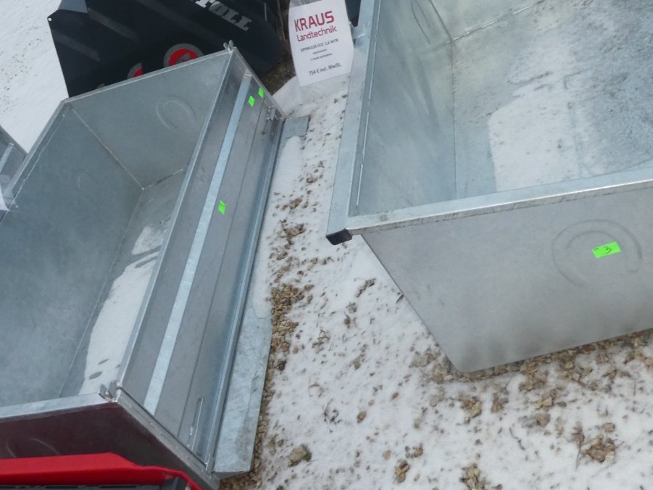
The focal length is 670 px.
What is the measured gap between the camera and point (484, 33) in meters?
2.67

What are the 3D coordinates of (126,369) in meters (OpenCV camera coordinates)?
(-0.52, 0.32, 1.75)

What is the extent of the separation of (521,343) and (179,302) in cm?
99

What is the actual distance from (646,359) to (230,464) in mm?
1206

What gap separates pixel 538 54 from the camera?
246 cm

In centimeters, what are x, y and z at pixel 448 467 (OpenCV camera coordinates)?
(31, 57, 181)

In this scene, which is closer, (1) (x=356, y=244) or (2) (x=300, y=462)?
(2) (x=300, y=462)

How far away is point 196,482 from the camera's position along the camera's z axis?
209cm

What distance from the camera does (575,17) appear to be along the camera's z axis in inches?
97.5

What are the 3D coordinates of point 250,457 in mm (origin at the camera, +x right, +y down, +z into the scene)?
(-241, 653, 2134)

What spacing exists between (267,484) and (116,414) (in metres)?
0.59

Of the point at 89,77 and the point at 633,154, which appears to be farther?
the point at 89,77

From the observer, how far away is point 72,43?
3.15 meters

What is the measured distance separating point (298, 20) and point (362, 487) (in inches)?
63.7

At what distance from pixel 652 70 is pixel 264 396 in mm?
1619

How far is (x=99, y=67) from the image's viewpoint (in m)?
3.22

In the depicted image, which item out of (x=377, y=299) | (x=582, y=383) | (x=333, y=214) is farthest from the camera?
(x=377, y=299)

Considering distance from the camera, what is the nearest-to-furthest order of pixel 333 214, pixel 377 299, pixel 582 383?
pixel 333 214 → pixel 582 383 → pixel 377 299

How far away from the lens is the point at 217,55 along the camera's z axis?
271cm

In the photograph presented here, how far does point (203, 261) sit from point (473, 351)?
36.6 inches

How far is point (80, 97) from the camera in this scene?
288 centimetres

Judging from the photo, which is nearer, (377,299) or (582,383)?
(582,383)

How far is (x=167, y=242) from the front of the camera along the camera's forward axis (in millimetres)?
2062
